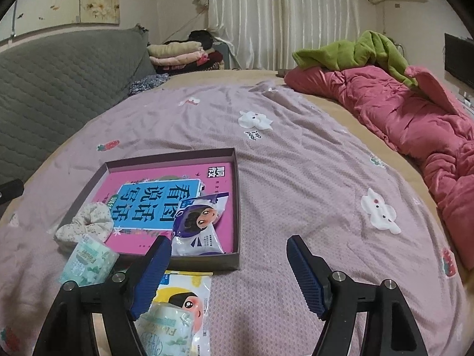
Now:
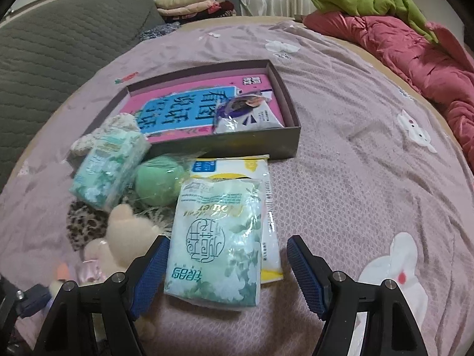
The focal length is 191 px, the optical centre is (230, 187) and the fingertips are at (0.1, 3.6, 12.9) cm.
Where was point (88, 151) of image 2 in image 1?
[70, 243]
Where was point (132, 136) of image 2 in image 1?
[103, 252]
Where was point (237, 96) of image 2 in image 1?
[196, 201]
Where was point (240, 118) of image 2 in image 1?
[189, 239]
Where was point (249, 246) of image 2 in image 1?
[177, 354]
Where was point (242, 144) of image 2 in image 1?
[191, 261]
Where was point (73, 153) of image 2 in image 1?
[58, 239]
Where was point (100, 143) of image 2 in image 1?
[80, 249]
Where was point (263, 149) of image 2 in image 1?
[209, 265]
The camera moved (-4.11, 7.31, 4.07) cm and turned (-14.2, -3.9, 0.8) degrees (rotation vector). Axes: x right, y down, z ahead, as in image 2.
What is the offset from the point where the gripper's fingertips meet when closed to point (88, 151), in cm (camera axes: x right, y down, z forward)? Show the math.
Match in image 1: (70, 243)
Lens distortion: too large to triangulate
Estimated depth ≈ 17.5 cm
Right of the camera ≈ -16.7 cm
Down from the camera ≈ -4.3 cm
Offset = (right, down, depth) - fingertips = (-16.7, -4.3, 17.5) - (0.1, 3.6, 12.9) = (-16.8, -7.9, 4.6) cm
Between the fingers? no
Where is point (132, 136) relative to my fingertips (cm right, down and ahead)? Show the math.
Match in image 1: (103, 252)
Lens distortion: too large to triangulate
Estimated depth ≈ 14.7 cm
Right of the camera ≈ -8.6 cm
Down from the camera ≈ -4.5 cm
Offset = (right, down, depth) - fingertips = (-8.6, -4.5, 14.7) - (0.1, 3.6, 12.9) = (-8.7, -8.1, 1.8) cm
Between the fingers? no
